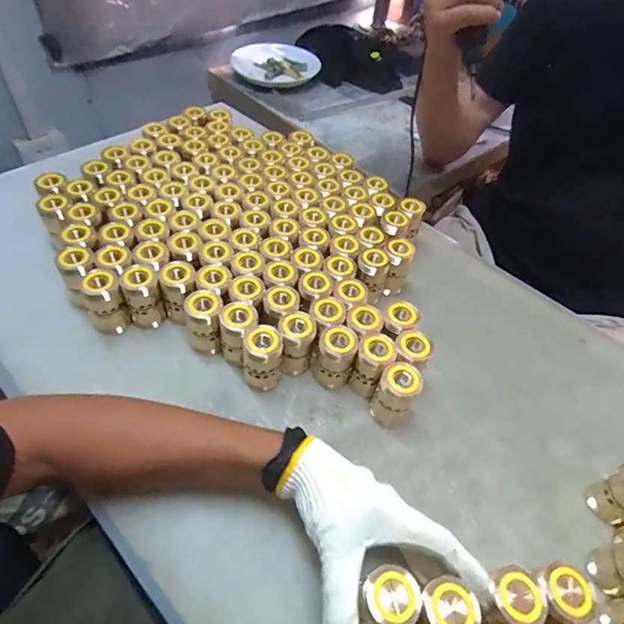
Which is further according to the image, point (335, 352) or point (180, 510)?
point (335, 352)

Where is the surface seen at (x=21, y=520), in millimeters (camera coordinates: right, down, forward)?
(-466, 334, 691)

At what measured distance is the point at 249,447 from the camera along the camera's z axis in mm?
366

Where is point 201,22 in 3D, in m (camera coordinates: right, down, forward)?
(-0.251, -0.660, 0.981)

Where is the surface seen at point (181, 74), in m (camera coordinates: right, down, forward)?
(-0.306, -0.557, 1.010)

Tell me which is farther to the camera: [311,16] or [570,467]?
[311,16]

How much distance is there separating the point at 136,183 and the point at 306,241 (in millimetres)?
252

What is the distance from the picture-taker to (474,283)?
0.66m

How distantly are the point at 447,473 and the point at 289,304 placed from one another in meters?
0.25

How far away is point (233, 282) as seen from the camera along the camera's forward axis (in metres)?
0.50

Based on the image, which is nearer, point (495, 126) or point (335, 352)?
point (335, 352)

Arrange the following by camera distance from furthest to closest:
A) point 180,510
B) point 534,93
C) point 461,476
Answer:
point 534,93 → point 461,476 → point 180,510

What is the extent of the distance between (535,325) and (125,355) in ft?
1.79

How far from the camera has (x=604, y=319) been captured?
2.583 feet

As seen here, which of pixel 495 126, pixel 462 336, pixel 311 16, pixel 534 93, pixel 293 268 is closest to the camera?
pixel 293 268

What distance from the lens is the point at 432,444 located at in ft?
1.55

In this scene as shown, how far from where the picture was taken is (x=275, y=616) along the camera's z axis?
1.150 ft

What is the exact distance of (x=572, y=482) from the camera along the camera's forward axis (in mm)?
467

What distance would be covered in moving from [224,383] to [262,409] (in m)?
0.06

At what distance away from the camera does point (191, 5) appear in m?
0.95

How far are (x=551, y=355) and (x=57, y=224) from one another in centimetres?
66.9

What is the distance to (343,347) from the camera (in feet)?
1.51

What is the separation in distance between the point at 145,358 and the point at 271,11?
1060mm
